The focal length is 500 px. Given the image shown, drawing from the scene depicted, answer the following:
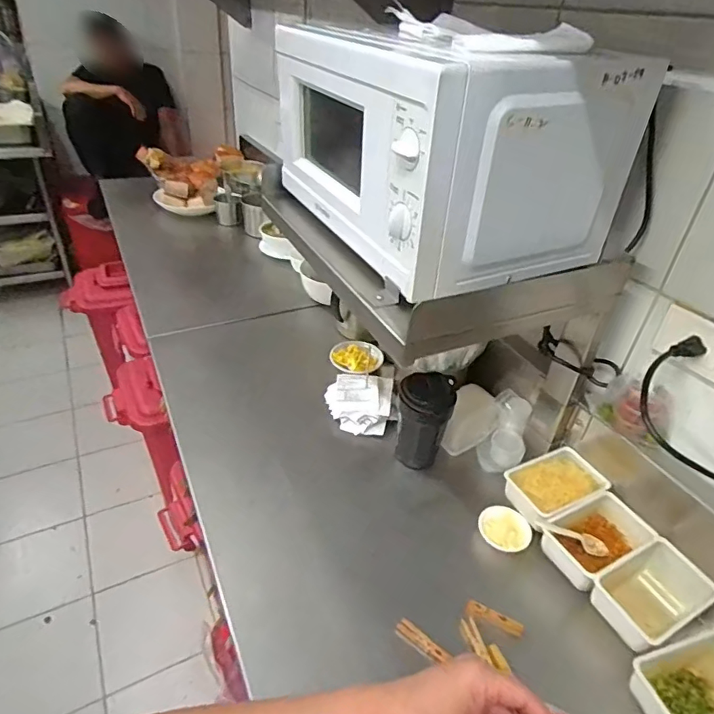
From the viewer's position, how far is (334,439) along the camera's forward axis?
84.2cm

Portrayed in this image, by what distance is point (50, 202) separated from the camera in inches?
90.43

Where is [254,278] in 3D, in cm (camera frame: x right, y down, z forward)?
(-31.9, -24.3, 154.1)

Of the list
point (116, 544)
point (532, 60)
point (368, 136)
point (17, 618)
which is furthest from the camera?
point (116, 544)

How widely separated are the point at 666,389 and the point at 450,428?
0.33 m

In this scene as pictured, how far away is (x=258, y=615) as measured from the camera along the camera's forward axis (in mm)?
705

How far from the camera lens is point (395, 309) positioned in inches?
23.41

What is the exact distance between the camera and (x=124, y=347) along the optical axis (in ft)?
4.94

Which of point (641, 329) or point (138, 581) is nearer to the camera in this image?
point (641, 329)

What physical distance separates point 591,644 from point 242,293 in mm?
1210

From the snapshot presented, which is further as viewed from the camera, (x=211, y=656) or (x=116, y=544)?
(x=116, y=544)

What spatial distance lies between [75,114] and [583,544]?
252.6 cm

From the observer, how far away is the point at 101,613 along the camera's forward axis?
56.42 inches

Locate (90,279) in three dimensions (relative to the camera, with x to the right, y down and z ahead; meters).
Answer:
(-0.913, -0.266, 1.698)

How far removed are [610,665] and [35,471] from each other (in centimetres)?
187.9

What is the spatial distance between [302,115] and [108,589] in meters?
1.45

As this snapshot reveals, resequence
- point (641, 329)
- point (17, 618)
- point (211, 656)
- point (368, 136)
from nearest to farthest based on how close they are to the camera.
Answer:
point (368, 136) < point (641, 329) < point (211, 656) < point (17, 618)

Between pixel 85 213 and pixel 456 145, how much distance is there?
241.4 centimetres

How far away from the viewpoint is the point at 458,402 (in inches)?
34.11

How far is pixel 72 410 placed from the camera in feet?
6.58

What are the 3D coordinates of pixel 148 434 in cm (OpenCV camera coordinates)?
(-52.7, 19.6, 125.4)

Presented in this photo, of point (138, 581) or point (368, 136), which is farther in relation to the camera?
point (138, 581)

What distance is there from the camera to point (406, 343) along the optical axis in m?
0.52
